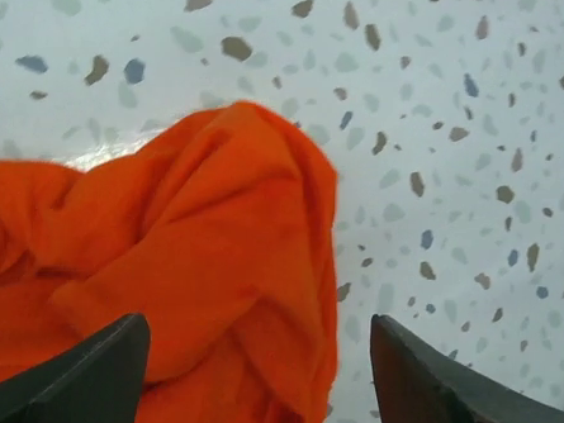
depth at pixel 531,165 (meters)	0.454
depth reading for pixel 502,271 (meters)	0.435
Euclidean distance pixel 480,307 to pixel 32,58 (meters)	0.384
